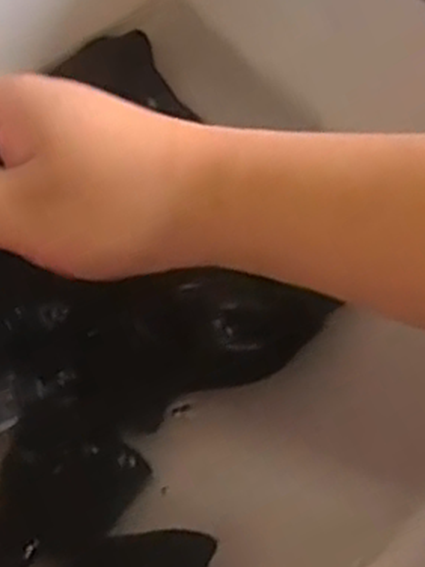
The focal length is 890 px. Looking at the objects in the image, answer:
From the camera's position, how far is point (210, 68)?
17.48 inches

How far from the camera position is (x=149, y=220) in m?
0.28

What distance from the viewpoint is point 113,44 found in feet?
1.40

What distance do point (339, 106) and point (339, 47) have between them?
0.090ft

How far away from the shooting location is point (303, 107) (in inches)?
16.61

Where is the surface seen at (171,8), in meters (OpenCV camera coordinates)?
(-0.021, -0.137, 0.441)

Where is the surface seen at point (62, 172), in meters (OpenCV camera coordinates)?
(-0.048, -0.036, 0.284)

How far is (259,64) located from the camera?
427 mm

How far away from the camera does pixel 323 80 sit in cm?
40.7

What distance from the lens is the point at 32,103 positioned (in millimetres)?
294

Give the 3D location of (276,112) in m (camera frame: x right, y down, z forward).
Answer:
(0.031, -0.084, 0.433)

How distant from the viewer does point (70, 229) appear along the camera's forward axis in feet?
0.95

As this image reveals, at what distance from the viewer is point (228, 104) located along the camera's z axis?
445 millimetres
